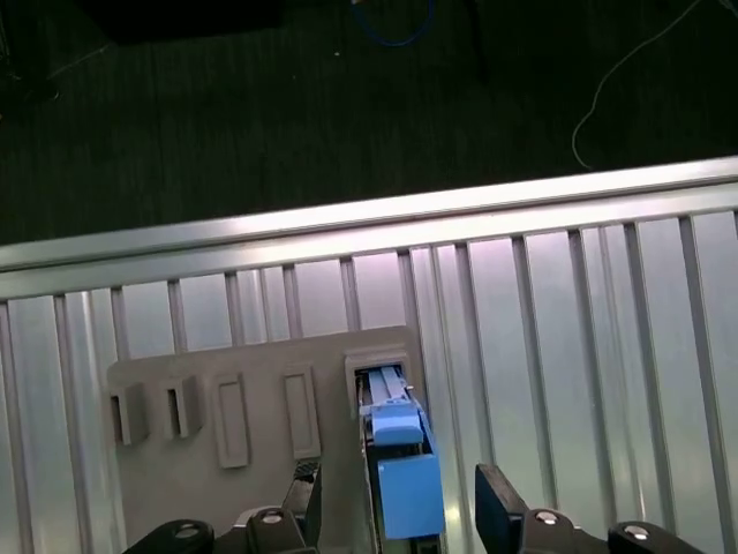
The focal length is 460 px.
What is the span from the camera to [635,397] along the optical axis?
31.3cm

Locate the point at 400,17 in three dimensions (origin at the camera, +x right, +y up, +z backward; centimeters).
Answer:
(7.9, 66.8, -114.3)

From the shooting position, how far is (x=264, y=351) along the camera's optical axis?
30.2 centimetres

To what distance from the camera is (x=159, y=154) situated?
3.695 feet

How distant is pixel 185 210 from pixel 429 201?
960mm

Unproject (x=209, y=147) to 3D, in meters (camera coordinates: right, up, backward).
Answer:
(-0.398, 0.336, -1.127)

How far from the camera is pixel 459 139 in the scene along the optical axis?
113.9cm

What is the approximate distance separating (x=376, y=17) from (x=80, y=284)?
3.570 ft

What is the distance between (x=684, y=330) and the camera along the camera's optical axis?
314mm

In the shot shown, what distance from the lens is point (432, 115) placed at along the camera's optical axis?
3.736ft

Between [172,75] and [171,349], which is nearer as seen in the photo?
[171,349]

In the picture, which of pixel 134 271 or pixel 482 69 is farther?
pixel 482 69

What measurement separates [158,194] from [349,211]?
3.199 feet

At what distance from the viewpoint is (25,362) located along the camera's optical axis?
1.008 ft

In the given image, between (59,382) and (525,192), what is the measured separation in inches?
13.55

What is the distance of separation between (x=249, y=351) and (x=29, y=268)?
164mm

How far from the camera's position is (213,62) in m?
1.13

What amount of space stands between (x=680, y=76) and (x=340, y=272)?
129.3 cm

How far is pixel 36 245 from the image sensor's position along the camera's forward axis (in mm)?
308

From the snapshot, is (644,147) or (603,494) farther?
(644,147)

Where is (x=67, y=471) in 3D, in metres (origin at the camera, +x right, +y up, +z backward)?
(-0.205, -0.128, -0.306)
